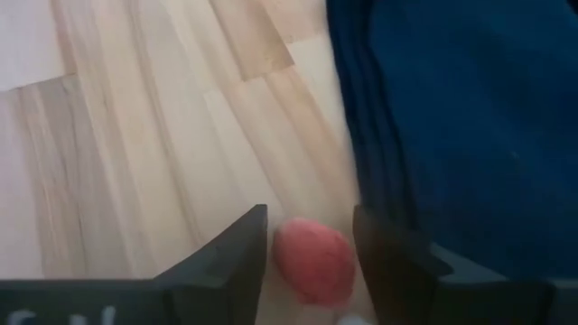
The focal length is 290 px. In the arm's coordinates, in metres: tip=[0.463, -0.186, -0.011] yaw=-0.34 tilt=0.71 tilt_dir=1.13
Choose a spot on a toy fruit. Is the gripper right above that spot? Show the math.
Toy fruit: pixel (313, 264)
Going straight down, the gripper lands at: (314, 214)
Error right in the image ≈ -0.003 m
Error up in the image ≈ -0.018 m
Image right, in the arm's axes = (cos(yaw), sin(yaw)) = (cos(-0.34), sin(-0.34)) = (0.943, -0.333)
Image up, in the arm's axes = (-sin(yaw), cos(yaw)) = (0.333, 0.943)
Move = error right * image right + error up * image up = -0.003 * (0.943, -0.333) + (-0.018) * (0.333, 0.943) = (-0.009, -0.016) m
Target = tip + move = (0.463, -0.186) + (-0.009, -0.016) = (0.454, -0.202) m
Length of the move = sqrt((-0.009)^2 + (-0.016)^2) = 0.018 m
Lined up (within 0.02 m)? 0.018 < 0.02, so yes
